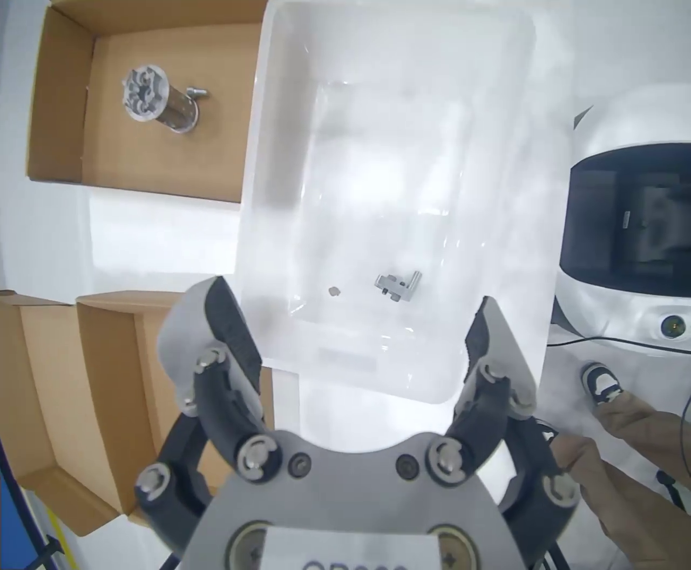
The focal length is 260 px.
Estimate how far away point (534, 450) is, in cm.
7.1
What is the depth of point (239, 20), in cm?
26.8
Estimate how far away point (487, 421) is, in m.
0.070
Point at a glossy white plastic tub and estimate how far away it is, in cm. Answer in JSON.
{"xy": [382, 121], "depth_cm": 26.5}
